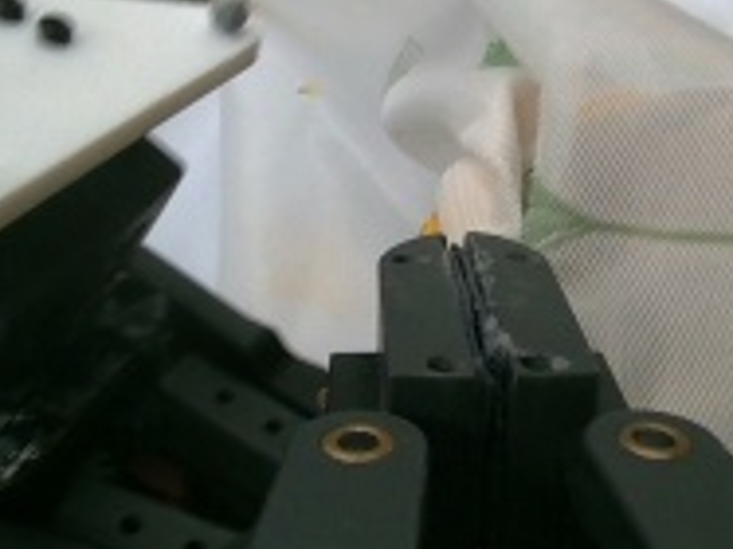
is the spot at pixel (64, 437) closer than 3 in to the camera no
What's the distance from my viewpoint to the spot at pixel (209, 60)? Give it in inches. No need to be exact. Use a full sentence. The camera is separated from the spot at pixel (209, 60) by 4 in.
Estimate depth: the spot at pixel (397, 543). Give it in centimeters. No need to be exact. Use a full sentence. Looking through the camera, the spot at pixel (397, 543) is about 6 cm away.
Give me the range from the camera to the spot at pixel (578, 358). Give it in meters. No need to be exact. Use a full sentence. The estimated depth of the spot at pixel (578, 358) from the camera is 0.08 m.
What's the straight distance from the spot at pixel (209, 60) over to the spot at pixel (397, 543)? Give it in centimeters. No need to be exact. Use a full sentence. A string stretched from the spot at pixel (209, 60) to the spot at pixel (397, 543) would measure 8 cm.
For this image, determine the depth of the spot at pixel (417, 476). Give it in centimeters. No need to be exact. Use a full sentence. The range from the camera to the spot at pixel (417, 476) is 7 cm.
